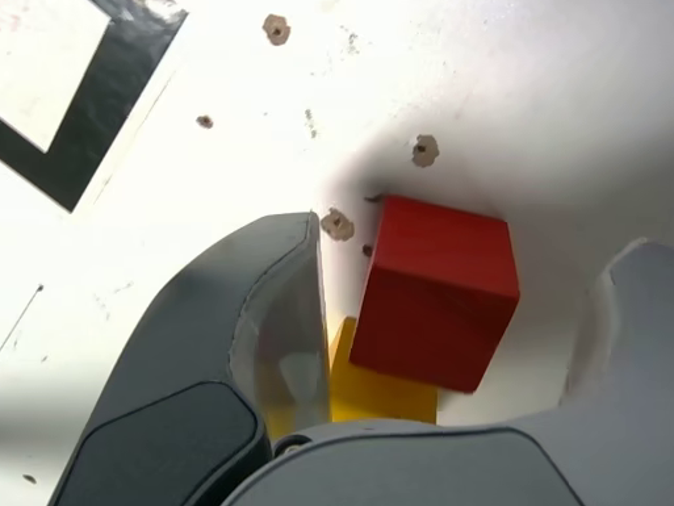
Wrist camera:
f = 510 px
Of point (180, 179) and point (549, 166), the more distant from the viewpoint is point (180, 179).
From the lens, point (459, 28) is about 0.137 m away.
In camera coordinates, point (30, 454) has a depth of 0.323 m.
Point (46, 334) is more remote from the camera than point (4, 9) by 0.089 m.
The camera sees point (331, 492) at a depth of 0.056 m.
